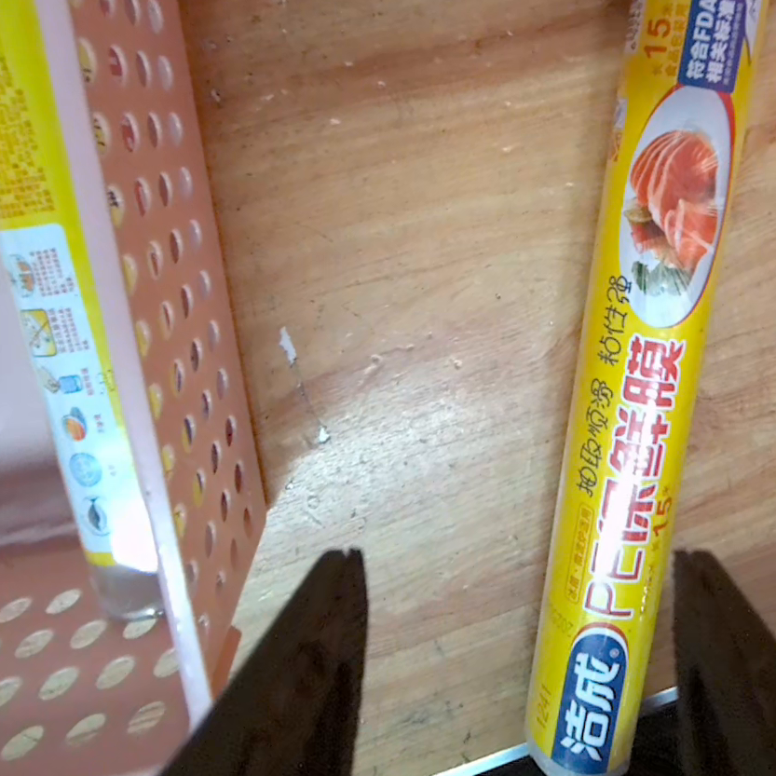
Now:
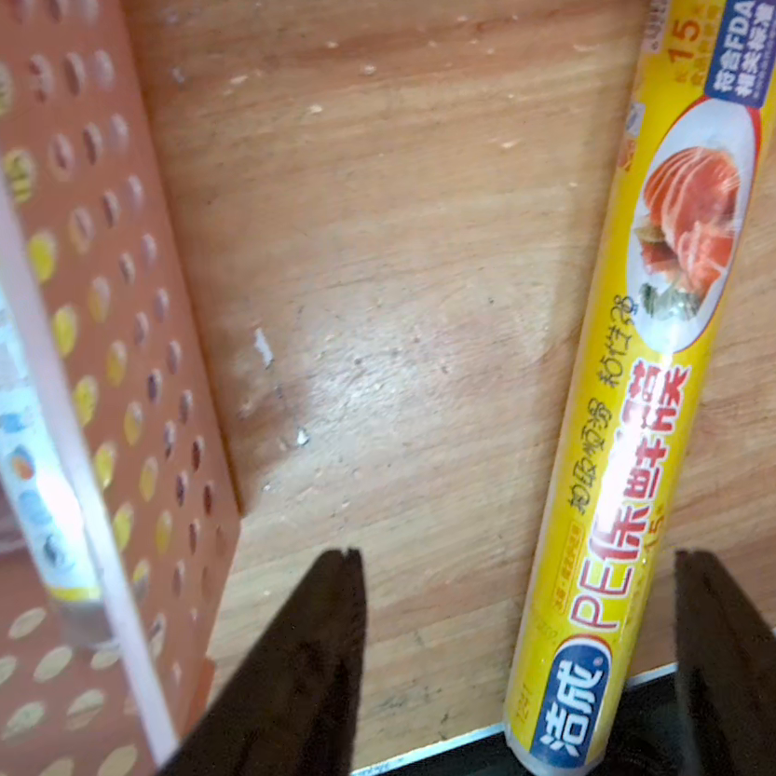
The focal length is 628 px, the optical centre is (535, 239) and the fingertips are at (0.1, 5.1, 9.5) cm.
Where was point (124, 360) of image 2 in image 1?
[172, 321]
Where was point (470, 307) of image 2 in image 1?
[479, 303]
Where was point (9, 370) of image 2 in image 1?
[72, 334]
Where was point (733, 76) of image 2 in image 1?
[703, 65]
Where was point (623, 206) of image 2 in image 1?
[614, 194]
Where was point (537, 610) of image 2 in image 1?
[552, 605]
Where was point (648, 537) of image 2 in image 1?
[657, 519]
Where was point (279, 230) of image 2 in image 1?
[302, 233]
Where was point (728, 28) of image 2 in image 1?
[695, 22]
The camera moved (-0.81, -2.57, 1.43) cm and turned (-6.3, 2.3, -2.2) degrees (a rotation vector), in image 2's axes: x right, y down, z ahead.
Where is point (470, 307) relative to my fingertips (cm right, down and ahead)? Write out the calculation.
Match in image 1: (479, 303)
Lens distortion: small
Corrected for the turn = (479, 303) rotated by (6.3, -2.3, 2.2) degrees = (453, 231)
Parallax in y = 231 - 307 = -76 px
Pixels from centre = 231 - 239 = -8 px
Depth = (focal length × move down - pixels from centre × move ahead) / parallax = (628 × (-2.57) - (-8) × 1.43) / (-76) = (-1613.96 - (-11.44)) / (-76) = -1602.52 / (-76) = 21.1 cm
Right of the camera ≈ -2.2 cm
Down from the camera ≈ 2.1 cm
Offset = (right, down, depth) - fingertips = (-2.2, 2.1, 21.1) - (0.1, 5.1, 9.5) = (-2.3, -3.0, 11.6) cm
Between the fingers? no
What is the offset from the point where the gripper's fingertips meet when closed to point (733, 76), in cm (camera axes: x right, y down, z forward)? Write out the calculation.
Match in image 1: (703, 65)
Lens distortion: small
Corrected for the turn = (703, 65) rotated by (6.3, -2.3, 2.2) degrees = (690, -3)
Parallax in y = -3 - 76 = -79 px
Pixels from centre = -3 - 239 = -242 px
Depth = (focal length × move down - pixels from centre × move ahead) / parallax = (628 × (-2.57) - (-242) × 1.43) / (-79) = (-1613.96 - (-346.06)) / (-79) = -1267.9 / (-79) = 16.0 cm
Right of the camera ≈ 5.0 cm
Down from the camera ≈ -3.8 cm
Offset = (right, down, depth) - fingertips = (5.0, -3.8, 16.0) - (0.1, 5.1, 9.5) = (4.9, -8.9, 6.5) cm
Between the fingers? no
